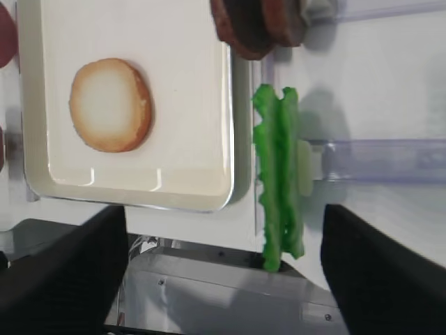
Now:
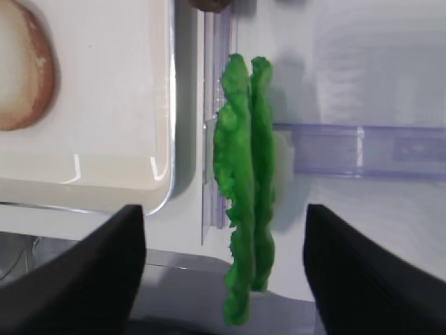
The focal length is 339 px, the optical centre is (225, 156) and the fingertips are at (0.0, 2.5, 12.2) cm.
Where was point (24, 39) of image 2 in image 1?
[132, 88]
